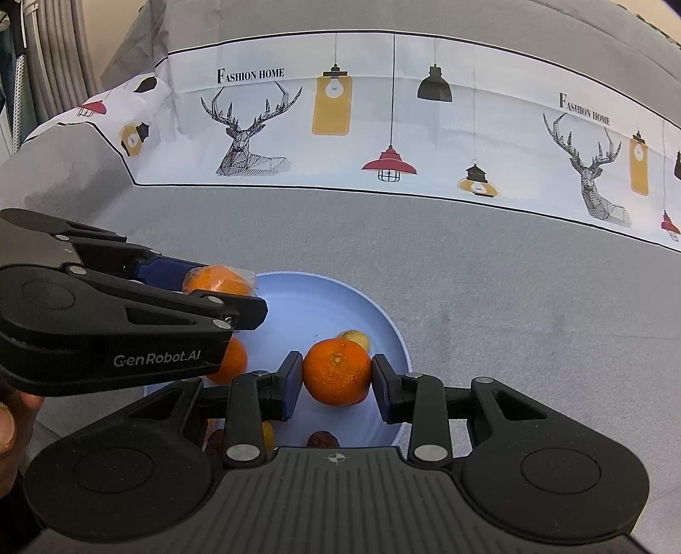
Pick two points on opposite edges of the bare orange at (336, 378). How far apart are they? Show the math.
Physical size ~ 3.3 cm
Edge pixels: (336, 336), (336, 406)
Size in pixels = 406 - 336 = 70 px
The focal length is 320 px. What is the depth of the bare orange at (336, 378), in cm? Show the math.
Distance = focal length * physical size / size in pixels = 320 * 3.3 / 70 = 15.1 cm
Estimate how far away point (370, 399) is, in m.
0.222
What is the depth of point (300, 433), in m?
0.208
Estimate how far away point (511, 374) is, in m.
0.232
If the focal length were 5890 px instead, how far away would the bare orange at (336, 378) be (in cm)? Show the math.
Distance = focal length * physical size / size in pixels = 5890 * 3.3 / 70 = 277.7 cm
